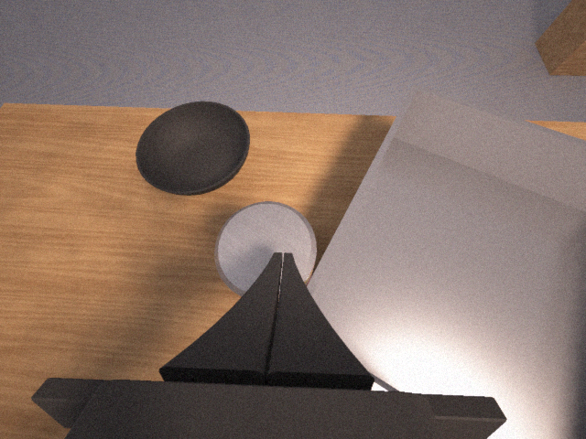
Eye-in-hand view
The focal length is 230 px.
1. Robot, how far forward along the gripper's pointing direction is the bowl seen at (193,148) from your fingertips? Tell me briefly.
Estimated 22.5 centimetres.
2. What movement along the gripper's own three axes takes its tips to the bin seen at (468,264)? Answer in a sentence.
Move the gripper 19.8 centimetres right, 8.6 centimetres down and 9.7 centimetres forward.
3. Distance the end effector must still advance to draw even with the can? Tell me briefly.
Approximately 2.8 centimetres.
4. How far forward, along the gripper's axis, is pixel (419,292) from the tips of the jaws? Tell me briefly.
Still 7.4 centimetres.
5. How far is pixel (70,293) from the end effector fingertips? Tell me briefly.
Close to 28.6 centimetres.
